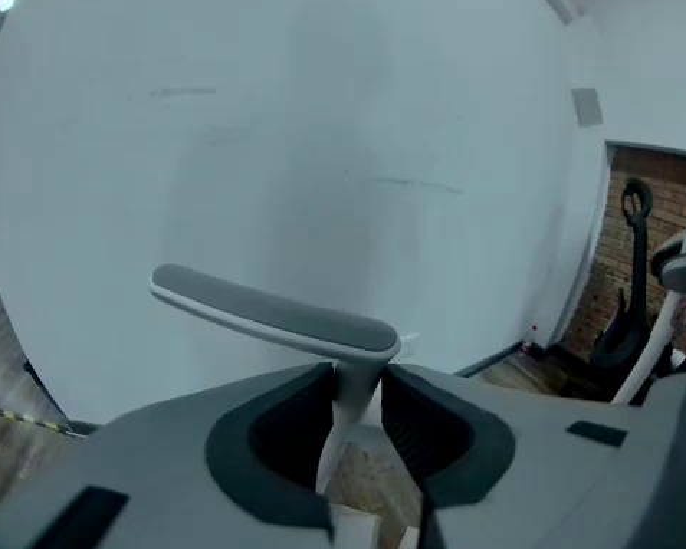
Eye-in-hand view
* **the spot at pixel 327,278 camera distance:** 541 mm
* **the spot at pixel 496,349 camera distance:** 1081 mm
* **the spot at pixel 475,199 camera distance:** 601 mm
